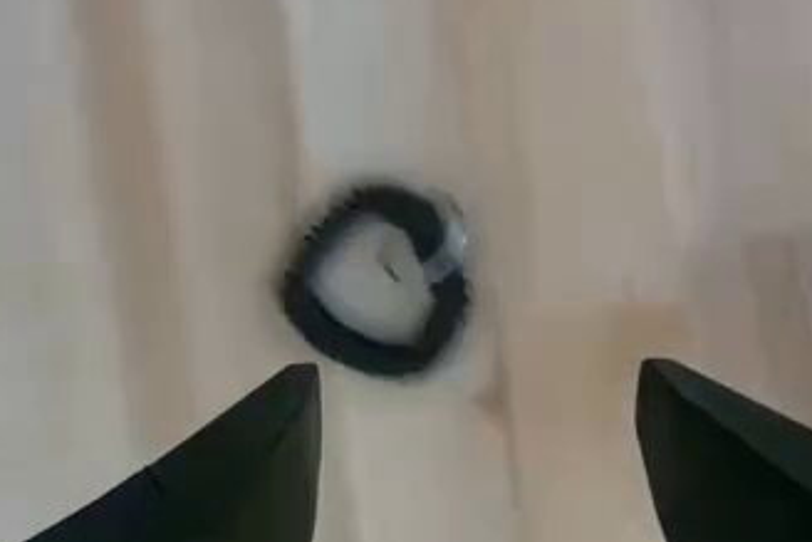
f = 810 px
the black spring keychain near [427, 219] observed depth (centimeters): 20
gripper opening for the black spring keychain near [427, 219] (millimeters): 49
